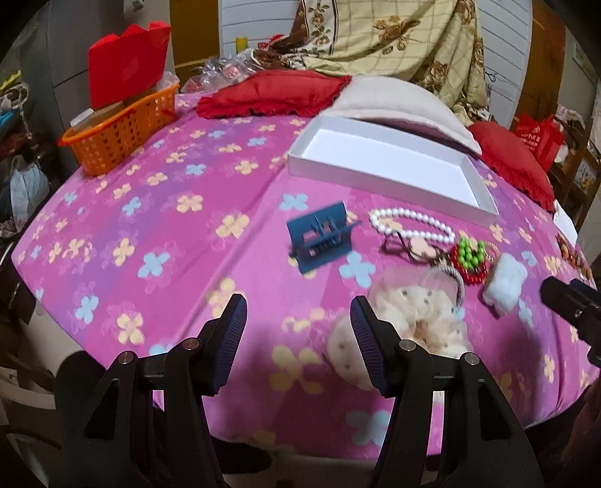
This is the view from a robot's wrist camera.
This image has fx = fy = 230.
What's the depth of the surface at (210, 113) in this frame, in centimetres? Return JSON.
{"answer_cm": 51.4}
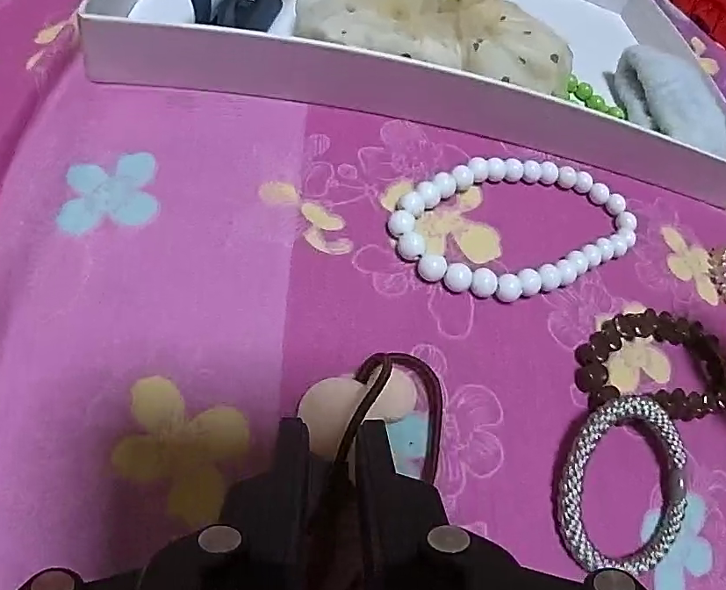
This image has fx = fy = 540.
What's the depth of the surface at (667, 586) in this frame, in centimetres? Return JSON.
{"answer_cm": 14.3}
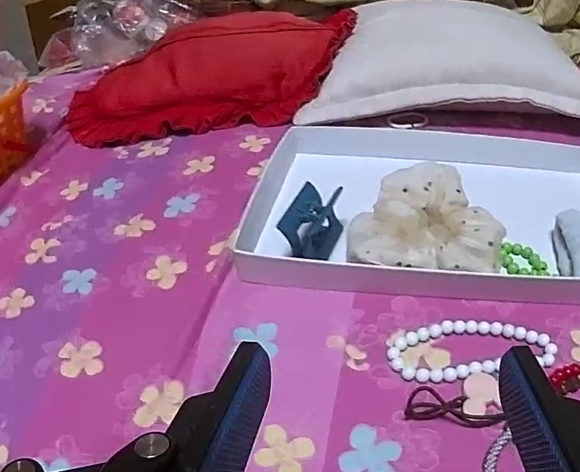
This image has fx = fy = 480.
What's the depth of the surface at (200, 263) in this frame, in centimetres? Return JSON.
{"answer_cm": 41.6}
